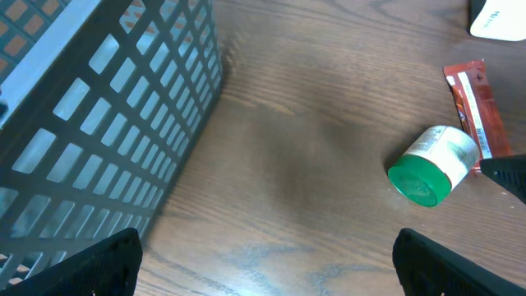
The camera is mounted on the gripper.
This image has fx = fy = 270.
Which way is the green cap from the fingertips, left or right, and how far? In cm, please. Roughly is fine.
About 17 cm right.
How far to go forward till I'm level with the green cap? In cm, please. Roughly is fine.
Still 19 cm.
